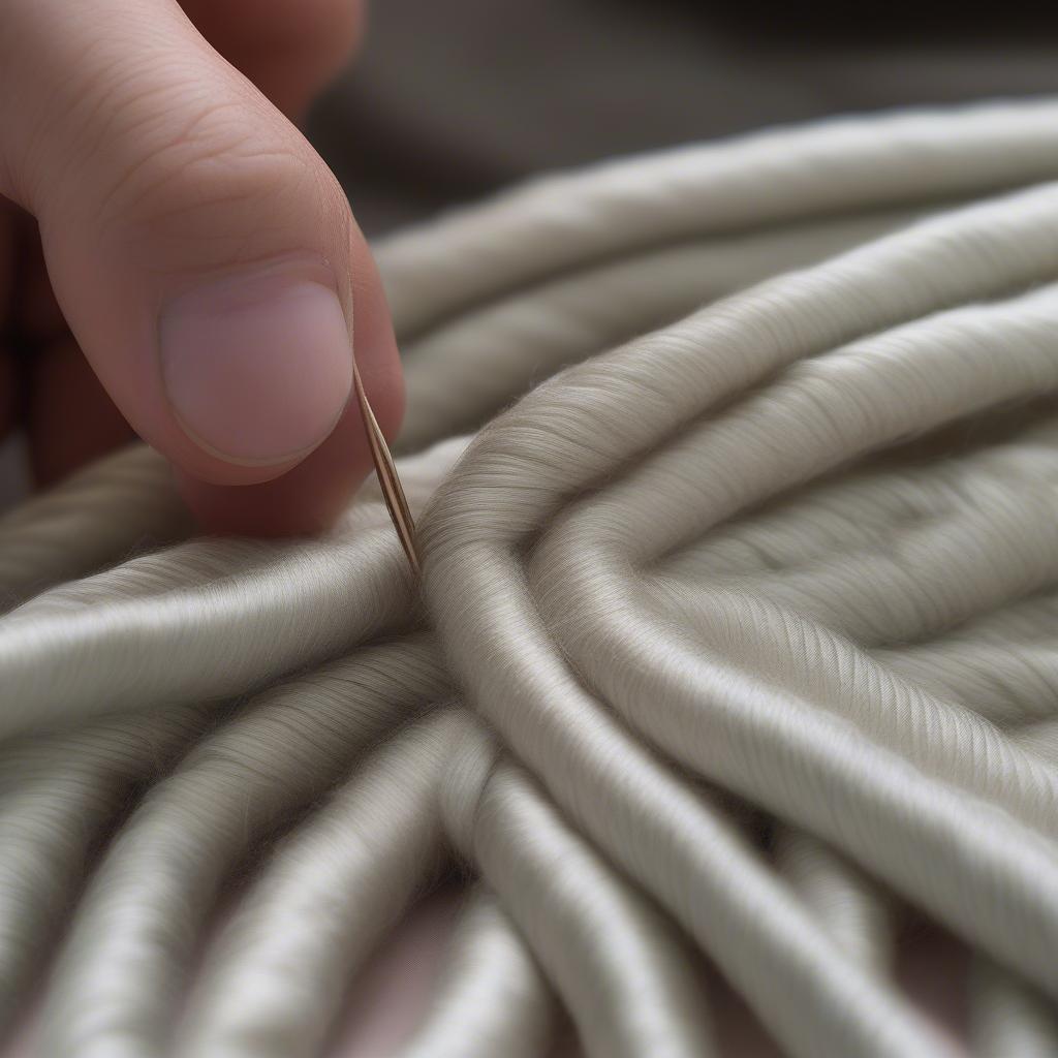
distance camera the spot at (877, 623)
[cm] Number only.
13.8
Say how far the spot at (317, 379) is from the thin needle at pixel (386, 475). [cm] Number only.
1.0
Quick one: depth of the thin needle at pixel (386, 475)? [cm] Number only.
14.1
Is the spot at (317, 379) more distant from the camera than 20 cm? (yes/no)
no
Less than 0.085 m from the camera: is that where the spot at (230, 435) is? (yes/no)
no
